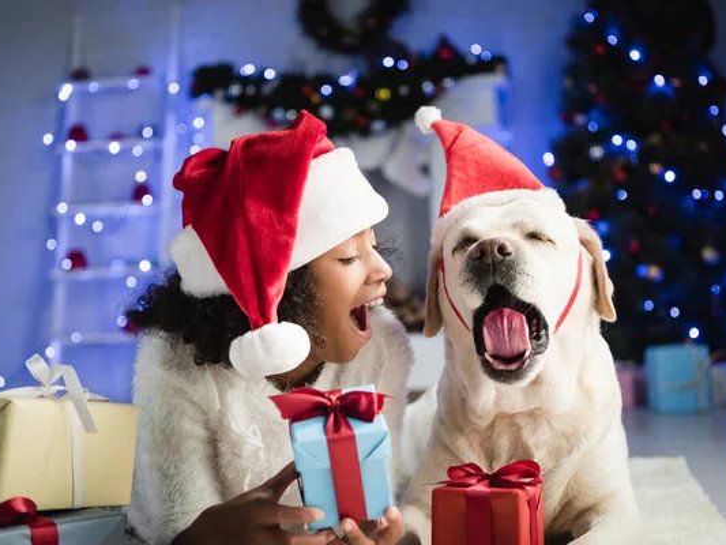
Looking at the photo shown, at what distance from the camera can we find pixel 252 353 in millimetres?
1179

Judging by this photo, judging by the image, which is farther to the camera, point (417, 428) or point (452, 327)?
point (417, 428)

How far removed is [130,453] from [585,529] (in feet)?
2.65

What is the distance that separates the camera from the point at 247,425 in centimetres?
137

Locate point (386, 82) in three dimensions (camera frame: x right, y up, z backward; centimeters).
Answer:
(15, 125, -502)

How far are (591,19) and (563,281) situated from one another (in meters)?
4.06

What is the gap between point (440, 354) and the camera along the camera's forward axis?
480 centimetres

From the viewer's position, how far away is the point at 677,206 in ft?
14.8

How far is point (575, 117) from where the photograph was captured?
4.82 m

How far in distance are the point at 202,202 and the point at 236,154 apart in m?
0.11

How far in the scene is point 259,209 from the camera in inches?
50.1

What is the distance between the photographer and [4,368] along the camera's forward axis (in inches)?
220

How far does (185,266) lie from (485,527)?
2.28 ft

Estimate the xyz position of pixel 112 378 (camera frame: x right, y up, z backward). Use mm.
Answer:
(-1768, -745, -5376)

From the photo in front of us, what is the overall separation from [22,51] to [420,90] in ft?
10.6

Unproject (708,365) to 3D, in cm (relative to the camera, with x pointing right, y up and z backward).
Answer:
(193, -52, -423)

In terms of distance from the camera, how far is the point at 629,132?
4699 mm

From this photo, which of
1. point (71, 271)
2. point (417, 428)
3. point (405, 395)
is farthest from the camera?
point (71, 271)

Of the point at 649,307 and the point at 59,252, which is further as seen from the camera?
the point at 59,252

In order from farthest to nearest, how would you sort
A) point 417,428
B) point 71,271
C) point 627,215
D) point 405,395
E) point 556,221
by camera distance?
point 71,271 → point 627,215 → point 417,428 → point 405,395 → point 556,221

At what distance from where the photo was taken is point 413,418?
7.13ft

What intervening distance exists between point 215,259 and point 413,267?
402cm

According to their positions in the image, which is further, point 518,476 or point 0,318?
point 0,318
